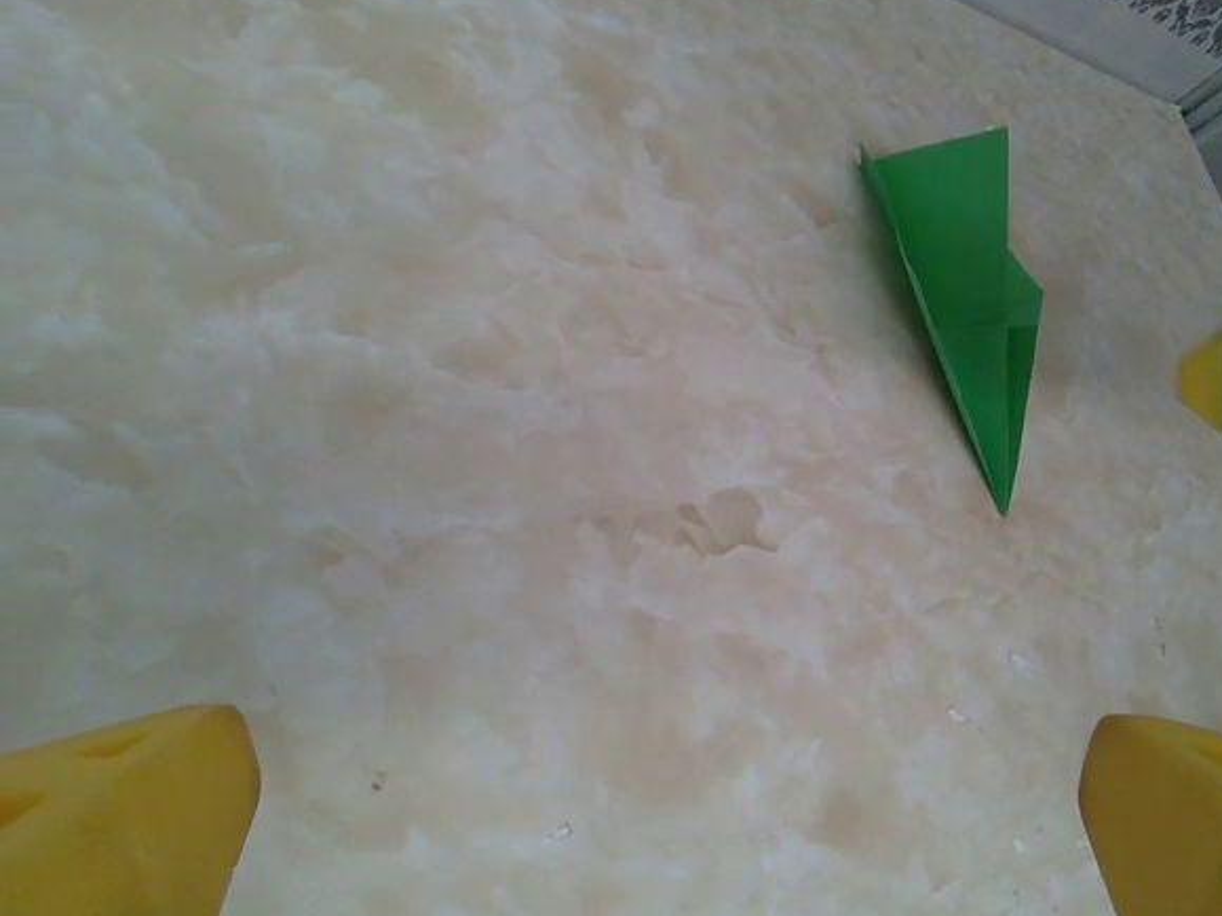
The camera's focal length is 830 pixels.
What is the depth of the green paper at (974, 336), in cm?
42.7
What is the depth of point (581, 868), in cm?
24.8
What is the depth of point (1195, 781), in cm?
7.6
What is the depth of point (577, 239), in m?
0.345
